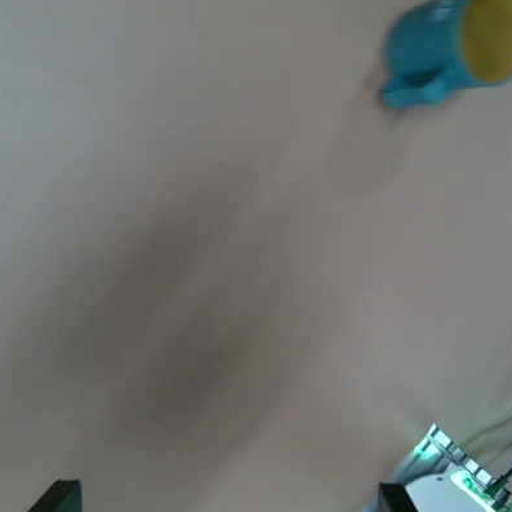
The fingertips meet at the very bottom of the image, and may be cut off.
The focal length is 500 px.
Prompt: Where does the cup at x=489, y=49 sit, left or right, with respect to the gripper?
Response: Right

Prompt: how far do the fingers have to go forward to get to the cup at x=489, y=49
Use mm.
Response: Approximately 286 mm

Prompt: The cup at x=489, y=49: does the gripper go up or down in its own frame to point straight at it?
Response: Up

